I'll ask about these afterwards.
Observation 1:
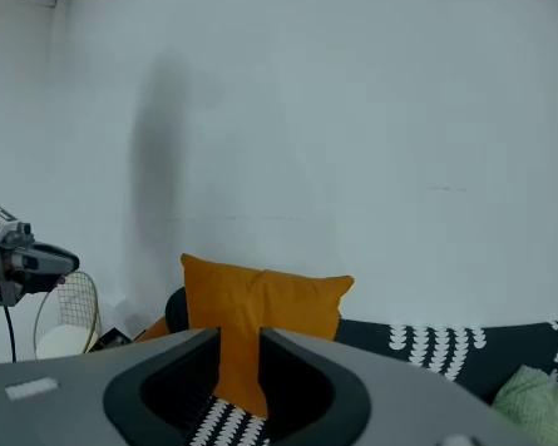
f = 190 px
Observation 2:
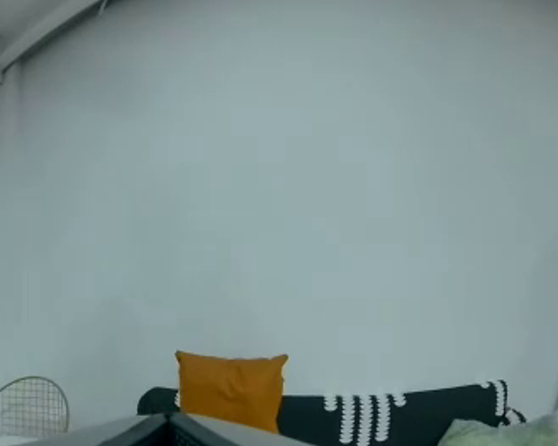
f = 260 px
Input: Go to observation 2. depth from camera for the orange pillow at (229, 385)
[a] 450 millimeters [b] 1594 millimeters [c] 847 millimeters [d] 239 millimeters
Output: c
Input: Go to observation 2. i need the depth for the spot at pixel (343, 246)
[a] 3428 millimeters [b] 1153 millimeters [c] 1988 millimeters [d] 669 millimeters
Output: b
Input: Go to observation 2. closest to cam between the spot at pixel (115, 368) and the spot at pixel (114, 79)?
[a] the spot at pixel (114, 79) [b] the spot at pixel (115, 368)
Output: b
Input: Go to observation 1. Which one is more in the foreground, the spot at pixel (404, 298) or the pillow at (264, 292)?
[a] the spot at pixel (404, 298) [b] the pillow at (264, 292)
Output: b
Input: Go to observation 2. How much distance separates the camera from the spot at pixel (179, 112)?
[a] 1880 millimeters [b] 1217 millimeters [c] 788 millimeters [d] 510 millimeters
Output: b
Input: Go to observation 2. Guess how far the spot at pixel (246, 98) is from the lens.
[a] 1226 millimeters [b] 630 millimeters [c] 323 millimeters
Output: a
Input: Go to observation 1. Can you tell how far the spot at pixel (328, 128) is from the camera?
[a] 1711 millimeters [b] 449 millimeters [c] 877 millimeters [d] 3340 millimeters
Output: b
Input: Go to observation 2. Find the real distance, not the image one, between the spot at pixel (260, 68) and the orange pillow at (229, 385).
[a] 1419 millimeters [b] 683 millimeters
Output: a
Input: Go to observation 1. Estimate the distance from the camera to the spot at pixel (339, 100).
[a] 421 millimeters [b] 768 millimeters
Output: a
